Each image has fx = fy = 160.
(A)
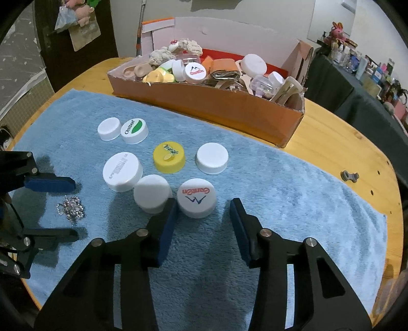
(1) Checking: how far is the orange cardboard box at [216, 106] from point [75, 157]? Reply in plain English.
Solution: Going straight from the orange cardboard box at [216, 106] to point [75, 157] covers 180mm.
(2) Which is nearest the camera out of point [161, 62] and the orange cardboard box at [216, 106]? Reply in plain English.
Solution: Measured from the camera, the closer of point [161, 62] and the orange cardboard box at [216, 106] is the orange cardboard box at [216, 106].
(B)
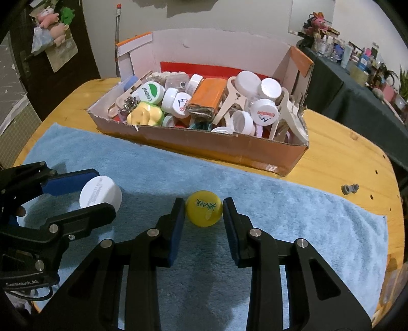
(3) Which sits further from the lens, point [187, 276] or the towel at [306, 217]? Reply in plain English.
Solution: Of the pair the towel at [306, 217] and point [187, 276], the one farther out is the towel at [306, 217].
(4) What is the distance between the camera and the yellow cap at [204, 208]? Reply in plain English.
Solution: The estimated depth of the yellow cap at [204, 208] from the camera is 115mm.
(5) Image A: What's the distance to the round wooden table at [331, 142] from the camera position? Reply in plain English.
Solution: The distance between the lens and the round wooden table at [331, 142] is 187mm.
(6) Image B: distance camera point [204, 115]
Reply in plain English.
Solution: The z-distance from the camera to point [204, 115] is 163mm.
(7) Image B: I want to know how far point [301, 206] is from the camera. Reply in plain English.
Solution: Point [301, 206] is at a depth of 139mm.
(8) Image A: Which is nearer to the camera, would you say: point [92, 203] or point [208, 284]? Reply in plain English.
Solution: In the depth comparison of point [92, 203] and point [208, 284], the closer one is point [208, 284].
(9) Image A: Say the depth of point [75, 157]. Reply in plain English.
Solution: Point [75, 157] appears at a camera distance of 147mm.
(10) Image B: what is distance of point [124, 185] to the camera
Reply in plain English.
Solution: Point [124, 185] appears at a camera distance of 156mm.
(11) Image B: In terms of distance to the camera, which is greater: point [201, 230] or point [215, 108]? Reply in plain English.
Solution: Between point [215, 108] and point [201, 230], the one that lies farther from the camera is point [215, 108].
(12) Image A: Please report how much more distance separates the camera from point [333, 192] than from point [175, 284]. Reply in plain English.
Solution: The range offset of point [333, 192] beyond point [175, 284] is 43mm.
